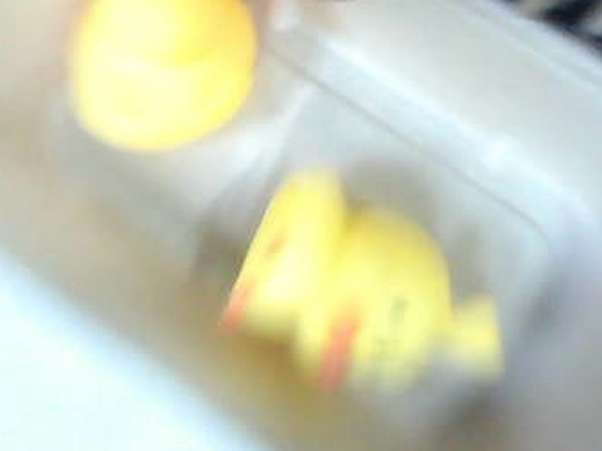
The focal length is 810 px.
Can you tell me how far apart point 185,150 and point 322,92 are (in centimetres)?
4.1

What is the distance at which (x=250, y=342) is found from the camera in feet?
0.652

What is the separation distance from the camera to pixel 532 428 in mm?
209

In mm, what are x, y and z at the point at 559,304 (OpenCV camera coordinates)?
(67, 20, 215)

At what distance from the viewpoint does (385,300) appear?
7.38 inches

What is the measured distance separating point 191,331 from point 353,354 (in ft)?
0.181

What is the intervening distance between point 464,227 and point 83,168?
0.106 m

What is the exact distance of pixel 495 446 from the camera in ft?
0.708

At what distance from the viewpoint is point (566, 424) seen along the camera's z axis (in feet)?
0.646

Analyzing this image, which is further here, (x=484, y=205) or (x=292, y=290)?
(x=484, y=205)

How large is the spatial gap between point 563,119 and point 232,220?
0.090 m

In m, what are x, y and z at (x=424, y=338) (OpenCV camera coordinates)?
(0.028, 0.026, 0.191)

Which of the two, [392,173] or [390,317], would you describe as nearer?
[390,317]

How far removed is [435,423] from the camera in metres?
0.220

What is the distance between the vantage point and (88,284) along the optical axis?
0.228 metres

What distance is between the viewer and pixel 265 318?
19.2 cm

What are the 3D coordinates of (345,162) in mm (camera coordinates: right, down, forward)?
(12, -17, 220)

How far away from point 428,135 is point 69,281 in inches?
4.20

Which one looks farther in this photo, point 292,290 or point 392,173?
point 392,173

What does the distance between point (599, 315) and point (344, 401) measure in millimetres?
69

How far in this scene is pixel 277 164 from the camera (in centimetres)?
22.2
